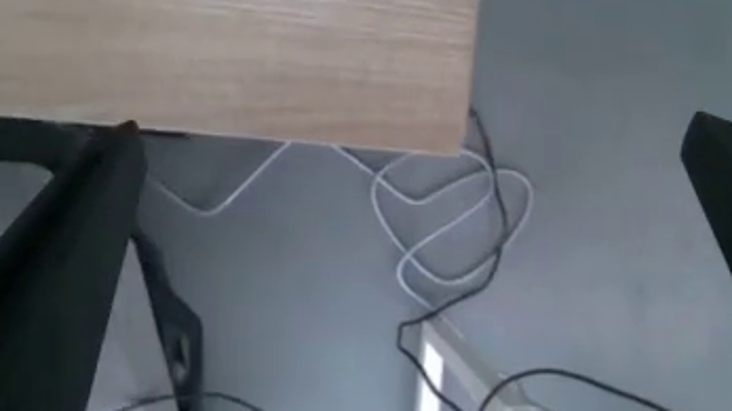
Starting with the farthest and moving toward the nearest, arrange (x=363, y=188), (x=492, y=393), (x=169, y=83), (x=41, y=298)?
1. (x=363, y=188)
2. (x=492, y=393)
3. (x=169, y=83)
4. (x=41, y=298)

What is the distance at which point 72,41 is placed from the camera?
0.309 meters

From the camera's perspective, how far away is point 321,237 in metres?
1.121

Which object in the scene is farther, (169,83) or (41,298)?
(169,83)

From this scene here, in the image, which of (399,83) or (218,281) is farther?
(218,281)

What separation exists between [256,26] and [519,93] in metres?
0.882

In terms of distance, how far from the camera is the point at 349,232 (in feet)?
3.699

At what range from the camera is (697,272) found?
4.147ft

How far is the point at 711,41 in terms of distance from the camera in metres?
1.172

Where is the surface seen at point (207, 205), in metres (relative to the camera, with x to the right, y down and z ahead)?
(-0.247, -0.002, 1.079)

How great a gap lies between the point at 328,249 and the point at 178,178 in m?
0.263

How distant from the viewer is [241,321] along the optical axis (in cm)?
111.3

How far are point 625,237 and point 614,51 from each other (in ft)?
1.061

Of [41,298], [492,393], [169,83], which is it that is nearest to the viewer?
[41,298]

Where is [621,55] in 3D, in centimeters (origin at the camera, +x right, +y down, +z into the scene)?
(43.3, -25.5, 116.1)

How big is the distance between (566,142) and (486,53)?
0.672ft

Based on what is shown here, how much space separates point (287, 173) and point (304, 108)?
76.5 centimetres

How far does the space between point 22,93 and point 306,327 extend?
867 millimetres

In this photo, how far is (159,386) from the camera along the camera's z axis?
0.848m

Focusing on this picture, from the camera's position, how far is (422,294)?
1.161 metres

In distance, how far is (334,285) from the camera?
1.137 metres

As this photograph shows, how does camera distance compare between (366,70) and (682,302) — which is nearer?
(366,70)

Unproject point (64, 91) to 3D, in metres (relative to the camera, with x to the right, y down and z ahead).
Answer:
(-0.139, -0.053, 0.313)
